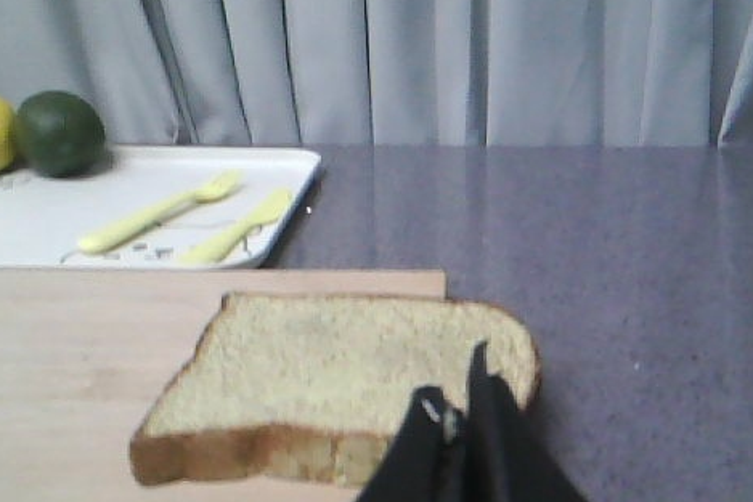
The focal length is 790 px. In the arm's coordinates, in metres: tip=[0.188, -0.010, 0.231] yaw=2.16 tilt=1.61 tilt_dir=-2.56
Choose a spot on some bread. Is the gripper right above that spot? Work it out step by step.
Bread: at (294, 388)
Where the gripper would land: below the image
Gap right in the image ≈ -0.066 m
Gap up in the image ≈ 0.163 m
Image right, in the arm's axes = (cos(yaw), sin(yaw)) = (cos(2.16), sin(2.16)) = (-0.556, 0.831)
Image up, in the arm's axes = (-sin(yaw), cos(yaw)) = (-0.831, -0.556)
Move = gap right * image right + gap up * image up = -0.066 * (-0.556, 0.831) + 0.163 * (-0.831, -0.556) = (-0.099, -0.145) m
Goal = tip + move = (0.188, -0.010) + (-0.099, -0.145) = (0.089, -0.155) m
Distance to move = sqrt((-0.099)^2 + (-0.145)^2) = 0.176 m
Lined up (within 0.02 m)? 0.176 >= 0.02, so no
